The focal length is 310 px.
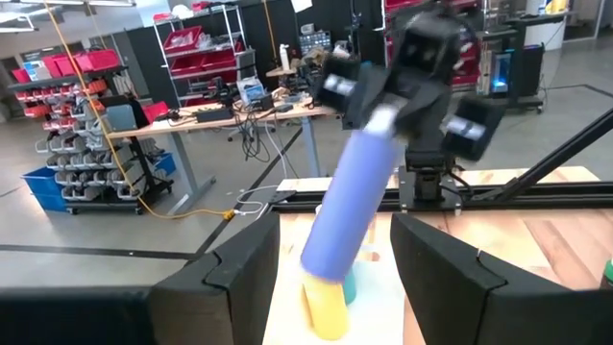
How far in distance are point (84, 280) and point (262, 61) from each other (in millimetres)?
3538

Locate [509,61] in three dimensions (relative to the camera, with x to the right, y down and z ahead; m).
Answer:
(2.306, -1.253, 3.484)

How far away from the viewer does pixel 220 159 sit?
3.816m

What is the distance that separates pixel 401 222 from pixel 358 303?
0.425 metres

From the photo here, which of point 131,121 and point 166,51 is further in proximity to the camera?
point 166,51

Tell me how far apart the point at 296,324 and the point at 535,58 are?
13.259 ft

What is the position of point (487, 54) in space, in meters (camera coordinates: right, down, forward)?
(2.140, -1.395, 3.633)

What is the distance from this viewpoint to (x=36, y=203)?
344.0 cm

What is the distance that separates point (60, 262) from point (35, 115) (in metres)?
1.370

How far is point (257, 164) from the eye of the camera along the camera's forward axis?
346.4 centimetres

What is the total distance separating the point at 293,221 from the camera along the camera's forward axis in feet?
2.376

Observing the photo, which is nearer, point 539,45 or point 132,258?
point 132,258

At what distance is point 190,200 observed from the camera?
2878 mm

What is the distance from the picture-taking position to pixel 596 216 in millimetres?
565

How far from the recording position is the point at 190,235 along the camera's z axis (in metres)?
2.358

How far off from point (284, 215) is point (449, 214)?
36.7 cm

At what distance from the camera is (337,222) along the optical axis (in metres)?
0.274

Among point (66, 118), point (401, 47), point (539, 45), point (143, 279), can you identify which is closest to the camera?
point (401, 47)

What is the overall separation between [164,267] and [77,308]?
228.9 centimetres

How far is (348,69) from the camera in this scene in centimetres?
33.3

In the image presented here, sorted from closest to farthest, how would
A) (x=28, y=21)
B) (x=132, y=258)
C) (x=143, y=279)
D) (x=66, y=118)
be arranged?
(x=143, y=279) → (x=132, y=258) → (x=66, y=118) → (x=28, y=21)

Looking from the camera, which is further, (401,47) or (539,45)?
(539,45)

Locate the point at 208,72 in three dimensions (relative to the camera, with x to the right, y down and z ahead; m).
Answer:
(-1.422, -1.457, 4.548)
